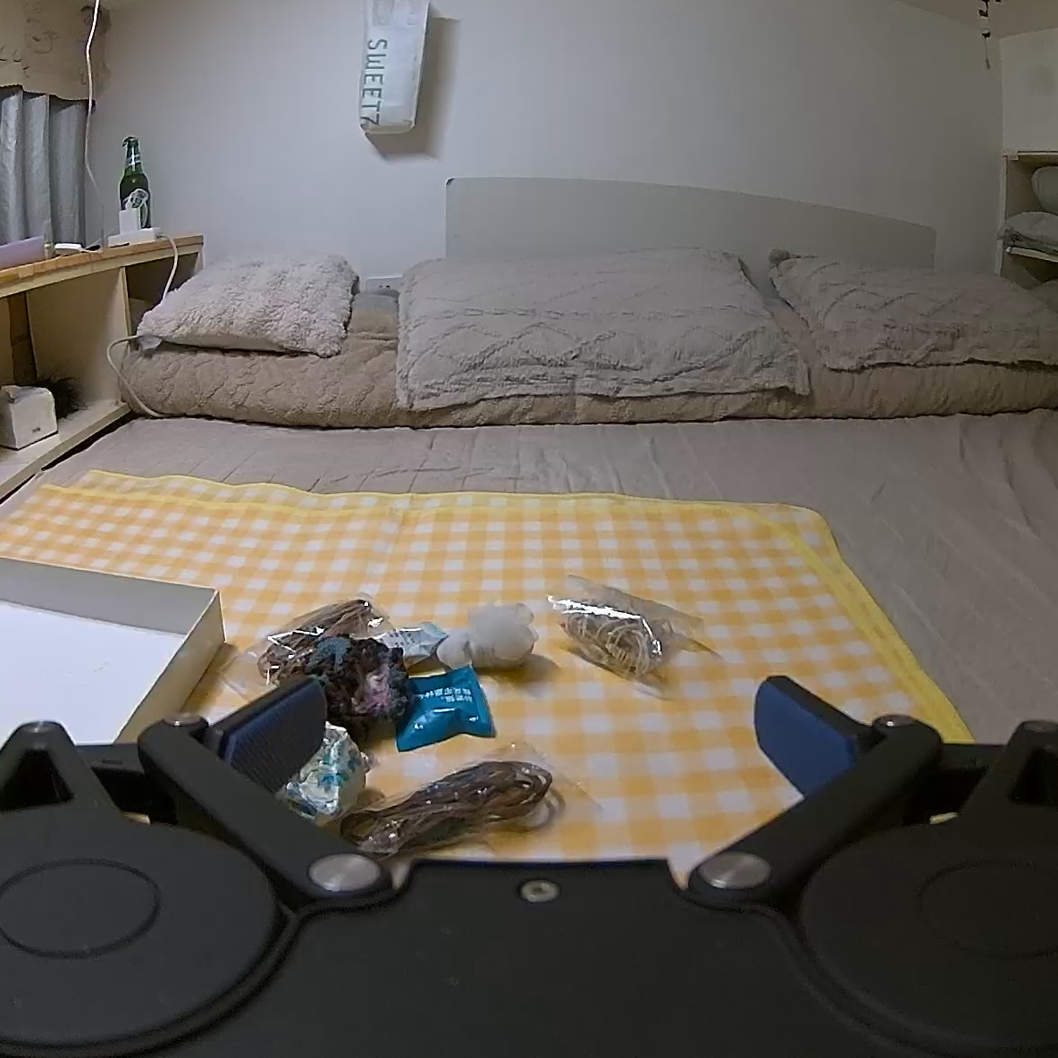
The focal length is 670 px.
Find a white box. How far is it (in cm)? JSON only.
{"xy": [91, 652], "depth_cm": 45.9}
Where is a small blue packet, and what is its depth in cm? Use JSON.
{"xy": [449, 705], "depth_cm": 43.2}
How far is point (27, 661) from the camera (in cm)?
42.7
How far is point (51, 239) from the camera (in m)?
1.015
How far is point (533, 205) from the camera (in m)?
1.286
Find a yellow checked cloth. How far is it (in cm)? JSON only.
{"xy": [676, 781], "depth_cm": 38.8}
